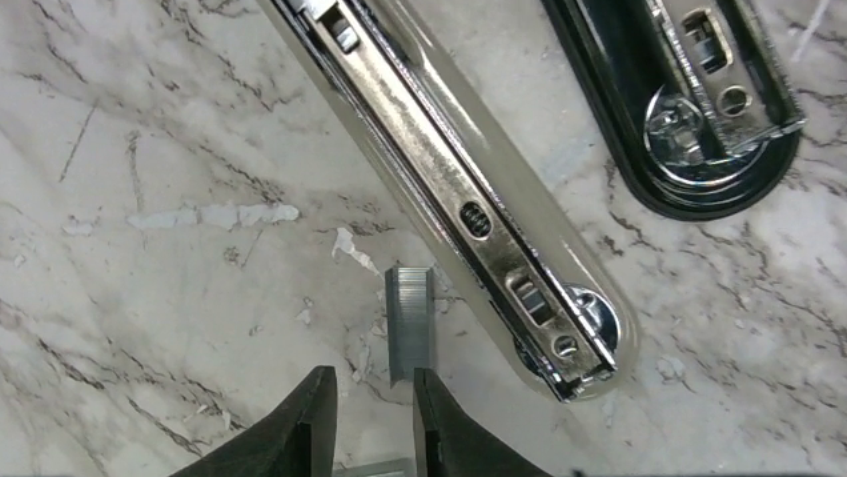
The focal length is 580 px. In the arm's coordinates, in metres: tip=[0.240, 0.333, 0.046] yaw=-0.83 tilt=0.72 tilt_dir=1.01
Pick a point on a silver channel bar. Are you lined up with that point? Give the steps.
Silver channel bar: pixel (456, 209)
Going straight down, the gripper lands at: (404, 349)
Gap right in the picture ≈ 0.020 m
Gap up in the picture ≈ 0.043 m
Picture right, in the arm's axes = (cos(yaw), sin(yaw)) = (cos(-0.83), sin(-0.83)) = (0.675, -0.738)
Picture up, in the arm's axes = (-sin(yaw), cos(yaw)) = (0.738, 0.675)
Move = gap right × picture right + gap up × picture up = 0.020 × (0.675, -0.738) + 0.043 × (0.738, 0.675) = (0.045, 0.014) m
Goal = tip + move = (0.240, 0.333) + (0.045, 0.014) = (0.285, 0.347) m
Length of the move = √(0.045² + 0.014²) = 0.047 m
Lined up (within 0.02 m)? 0.047 ≥ 0.02, so no
